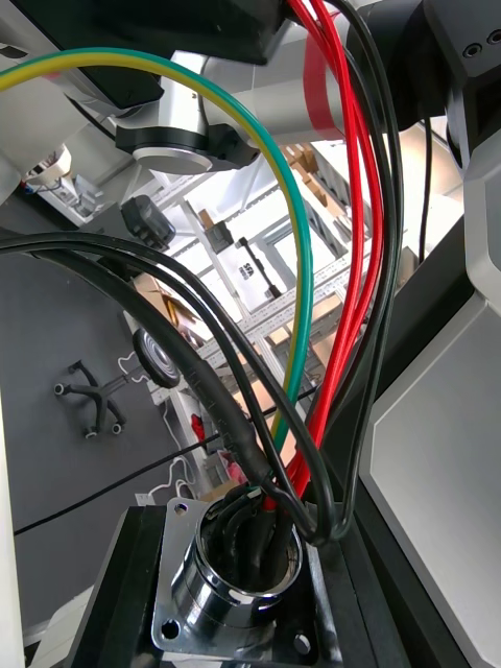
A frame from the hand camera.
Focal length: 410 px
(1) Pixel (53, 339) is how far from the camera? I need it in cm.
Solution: 201.8 cm
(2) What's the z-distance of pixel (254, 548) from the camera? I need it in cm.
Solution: 8.9 cm
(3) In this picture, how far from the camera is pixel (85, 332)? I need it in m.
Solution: 2.337 m
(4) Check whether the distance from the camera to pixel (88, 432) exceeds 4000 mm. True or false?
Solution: False
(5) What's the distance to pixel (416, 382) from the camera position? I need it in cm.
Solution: 18.1 cm
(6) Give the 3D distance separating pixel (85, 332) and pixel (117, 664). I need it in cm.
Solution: 244.0 cm
